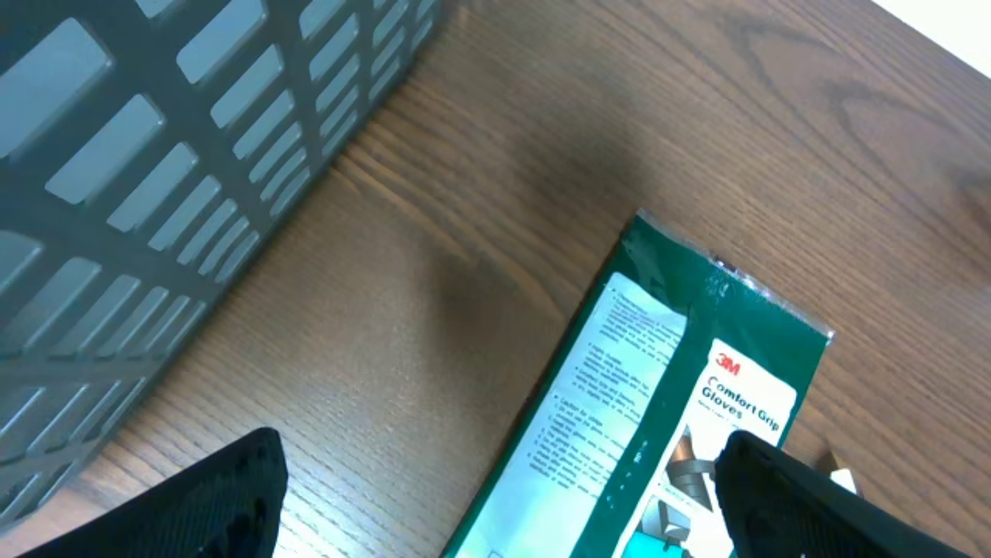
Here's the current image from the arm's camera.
Q: lateral offset of the green packet at pixel column 683, row 365 from the end effector's fingertips. Measure in centimeters. No need to be exact. Write numbers in words. ten centimetres to the right
What is the distance between the camera and the green packet at pixel column 683, row 365? Measure in centimeters. No need to be exact. Write numbers in words. twenty-eight centimetres
